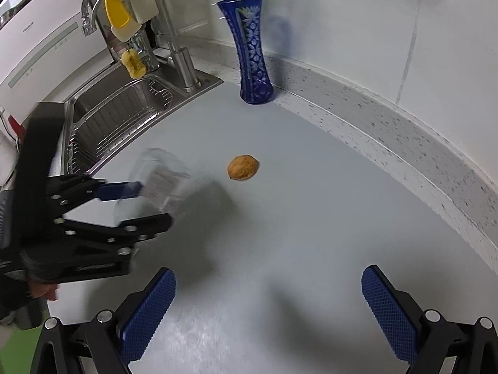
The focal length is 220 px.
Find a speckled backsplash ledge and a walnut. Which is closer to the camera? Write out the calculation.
Speckled backsplash ledge: at (413, 123), depth ≈ 20.4 cm
Walnut: at (244, 168), depth ≈ 25.5 cm
Comparison: 20.4 < 25.5
Closer to the camera: speckled backsplash ledge
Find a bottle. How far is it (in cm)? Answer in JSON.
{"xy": [162, 180], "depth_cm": 18.2}
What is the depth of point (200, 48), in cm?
45.0
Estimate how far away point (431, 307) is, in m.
0.163
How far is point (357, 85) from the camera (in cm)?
24.1
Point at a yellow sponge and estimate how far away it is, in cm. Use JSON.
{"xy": [134, 63], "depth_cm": 41.8}
